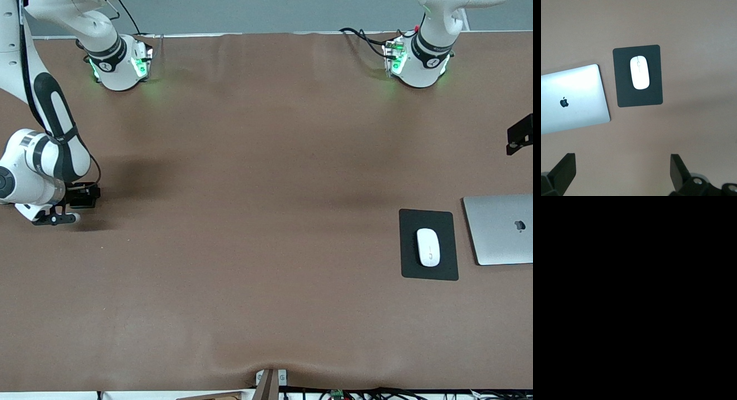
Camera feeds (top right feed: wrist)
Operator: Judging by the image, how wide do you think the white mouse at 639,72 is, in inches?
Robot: It's about 2.3 in across.
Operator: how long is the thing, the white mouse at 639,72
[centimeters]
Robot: Roughly 11.3 cm at its longest.
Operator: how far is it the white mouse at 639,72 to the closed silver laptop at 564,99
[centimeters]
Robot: 28.7 cm
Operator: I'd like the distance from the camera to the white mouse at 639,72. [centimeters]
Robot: About 54.8 cm from the camera.
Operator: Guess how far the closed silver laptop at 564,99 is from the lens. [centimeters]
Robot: It's about 58.1 cm away.
